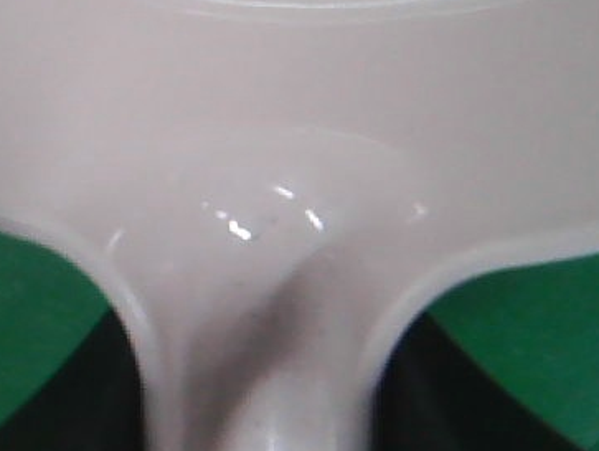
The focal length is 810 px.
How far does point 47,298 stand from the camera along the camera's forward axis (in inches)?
7.60

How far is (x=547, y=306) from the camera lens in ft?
0.639

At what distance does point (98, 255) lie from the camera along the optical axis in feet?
0.335

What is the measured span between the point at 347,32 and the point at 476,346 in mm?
104

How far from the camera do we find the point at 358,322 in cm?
12.3

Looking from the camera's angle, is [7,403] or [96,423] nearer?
[96,423]

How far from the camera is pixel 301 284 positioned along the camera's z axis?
12.8cm

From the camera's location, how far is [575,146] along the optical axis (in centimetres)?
10.6

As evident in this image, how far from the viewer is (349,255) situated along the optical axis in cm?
10.3

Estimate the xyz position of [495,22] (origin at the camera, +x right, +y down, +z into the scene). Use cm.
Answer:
(2.8, -2.8, 11.4)

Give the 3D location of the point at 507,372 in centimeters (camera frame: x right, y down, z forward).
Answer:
(4.9, 3.4, 20.4)

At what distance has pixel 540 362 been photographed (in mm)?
205

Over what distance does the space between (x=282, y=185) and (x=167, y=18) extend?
3.2 cm

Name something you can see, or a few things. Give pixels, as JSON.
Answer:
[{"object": "handle", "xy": [254, 432]}]

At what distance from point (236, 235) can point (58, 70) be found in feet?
0.115

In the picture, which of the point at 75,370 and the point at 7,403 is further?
the point at 7,403

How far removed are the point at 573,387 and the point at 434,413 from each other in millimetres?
129
